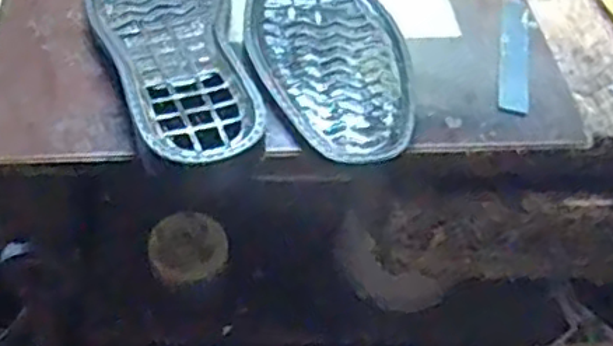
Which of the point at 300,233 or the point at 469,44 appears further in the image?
the point at 300,233

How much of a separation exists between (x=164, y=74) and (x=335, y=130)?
0.376ft

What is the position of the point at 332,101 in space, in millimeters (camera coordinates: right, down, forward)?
(16, -47, 522)

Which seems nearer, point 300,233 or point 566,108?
point 566,108

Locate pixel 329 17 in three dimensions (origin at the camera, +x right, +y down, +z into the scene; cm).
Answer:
(1.5, -11.2, 57.5)

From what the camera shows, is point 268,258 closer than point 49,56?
No

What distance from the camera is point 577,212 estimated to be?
0.560 metres

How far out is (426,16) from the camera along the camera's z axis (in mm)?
617

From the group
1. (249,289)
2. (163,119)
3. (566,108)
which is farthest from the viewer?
(249,289)

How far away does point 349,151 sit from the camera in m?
0.486

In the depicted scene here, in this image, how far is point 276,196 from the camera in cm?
100.6

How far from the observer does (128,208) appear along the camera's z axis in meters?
0.956

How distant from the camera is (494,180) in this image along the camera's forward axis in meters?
0.552

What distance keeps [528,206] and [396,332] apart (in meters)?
0.485

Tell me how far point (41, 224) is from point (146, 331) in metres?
0.182

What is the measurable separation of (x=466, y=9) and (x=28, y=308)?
610mm

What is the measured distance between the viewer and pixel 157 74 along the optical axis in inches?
19.72

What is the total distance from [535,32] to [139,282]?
1.867 feet

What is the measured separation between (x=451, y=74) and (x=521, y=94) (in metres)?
0.046

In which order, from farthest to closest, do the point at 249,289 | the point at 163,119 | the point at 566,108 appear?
1. the point at 249,289
2. the point at 566,108
3. the point at 163,119

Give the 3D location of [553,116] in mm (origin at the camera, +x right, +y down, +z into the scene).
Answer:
(155, -36, 531)

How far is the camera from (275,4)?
0.577 metres

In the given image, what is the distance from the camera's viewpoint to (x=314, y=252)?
39.84 inches
